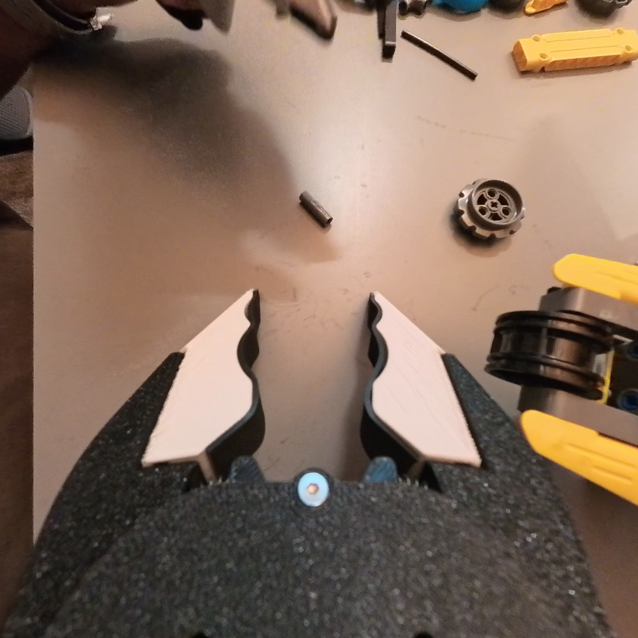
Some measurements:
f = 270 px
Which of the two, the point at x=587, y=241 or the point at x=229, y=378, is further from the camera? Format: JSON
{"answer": "point at x=587, y=241"}
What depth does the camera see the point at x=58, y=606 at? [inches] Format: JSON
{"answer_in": 1.6}
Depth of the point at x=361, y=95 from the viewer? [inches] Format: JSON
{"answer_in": 7.4}
